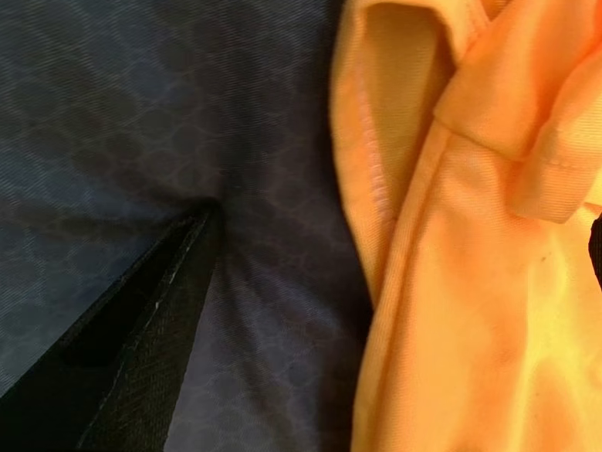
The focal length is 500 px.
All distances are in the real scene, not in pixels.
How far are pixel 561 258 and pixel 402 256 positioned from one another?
56 millimetres

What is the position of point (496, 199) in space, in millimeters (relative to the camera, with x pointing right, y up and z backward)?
(46, 6, -113)

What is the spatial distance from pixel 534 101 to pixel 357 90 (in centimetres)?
4.0

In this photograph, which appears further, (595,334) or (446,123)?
(595,334)

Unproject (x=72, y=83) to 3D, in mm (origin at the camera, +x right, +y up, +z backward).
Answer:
(-36, 23, -86)

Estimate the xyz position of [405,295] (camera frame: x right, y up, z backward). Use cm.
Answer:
(2.4, -1.6, -11.4)

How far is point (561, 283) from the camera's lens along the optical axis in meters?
0.14

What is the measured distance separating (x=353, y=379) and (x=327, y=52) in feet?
0.25

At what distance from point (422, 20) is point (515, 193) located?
0.04 metres

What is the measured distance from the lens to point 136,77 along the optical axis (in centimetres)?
9.0

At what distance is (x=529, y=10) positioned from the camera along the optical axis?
98mm

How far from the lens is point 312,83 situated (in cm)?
9.8

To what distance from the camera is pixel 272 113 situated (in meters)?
0.10

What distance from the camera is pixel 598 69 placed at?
0.324 ft

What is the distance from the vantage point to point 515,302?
0.409 feet

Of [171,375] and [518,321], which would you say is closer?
[171,375]

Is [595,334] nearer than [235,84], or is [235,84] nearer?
[235,84]

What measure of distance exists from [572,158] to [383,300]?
52mm

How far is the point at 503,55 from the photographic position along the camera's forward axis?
0.10m

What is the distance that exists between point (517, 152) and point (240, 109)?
60 millimetres

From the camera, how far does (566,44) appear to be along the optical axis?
4.00 inches
